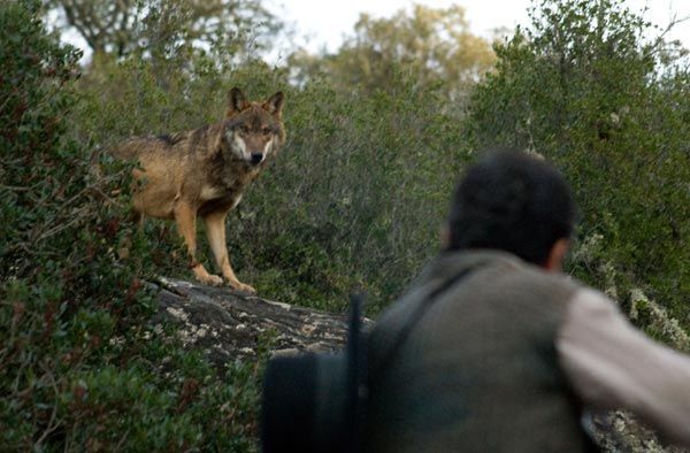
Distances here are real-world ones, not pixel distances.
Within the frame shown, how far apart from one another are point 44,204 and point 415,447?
134 inches

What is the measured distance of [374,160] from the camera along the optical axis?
1454 cm

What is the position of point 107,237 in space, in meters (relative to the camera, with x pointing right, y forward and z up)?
(-1.03, 6.01, -0.05)

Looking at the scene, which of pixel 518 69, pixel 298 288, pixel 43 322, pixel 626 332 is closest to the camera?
pixel 626 332

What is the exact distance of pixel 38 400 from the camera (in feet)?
16.8

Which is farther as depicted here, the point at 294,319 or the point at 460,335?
the point at 294,319

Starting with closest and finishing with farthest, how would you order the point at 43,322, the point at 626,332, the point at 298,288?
the point at 626,332, the point at 43,322, the point at 298,288

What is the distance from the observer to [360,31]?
43531mm

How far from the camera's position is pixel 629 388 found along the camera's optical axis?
2588 mm

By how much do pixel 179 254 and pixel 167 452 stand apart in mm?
1816

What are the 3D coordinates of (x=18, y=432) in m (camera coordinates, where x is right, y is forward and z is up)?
(-1.14, 4.85, -0.72)

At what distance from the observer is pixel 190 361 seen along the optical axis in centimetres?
600

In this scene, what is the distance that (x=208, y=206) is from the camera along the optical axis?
1191cm

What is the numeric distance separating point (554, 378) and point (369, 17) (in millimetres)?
41745

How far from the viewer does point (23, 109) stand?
593 centimetres

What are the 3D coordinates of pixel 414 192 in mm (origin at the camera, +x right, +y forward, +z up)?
(684, 13672, 334)

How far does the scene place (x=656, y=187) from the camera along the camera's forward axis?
12.4 meters

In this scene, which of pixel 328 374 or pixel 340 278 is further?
pixel 340 278

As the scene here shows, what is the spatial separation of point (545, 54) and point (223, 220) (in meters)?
4.22

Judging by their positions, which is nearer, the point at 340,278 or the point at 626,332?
the point at 626,332

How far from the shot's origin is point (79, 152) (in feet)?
20.0

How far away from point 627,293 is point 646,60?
9.58ft

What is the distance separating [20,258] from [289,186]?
7989 mm
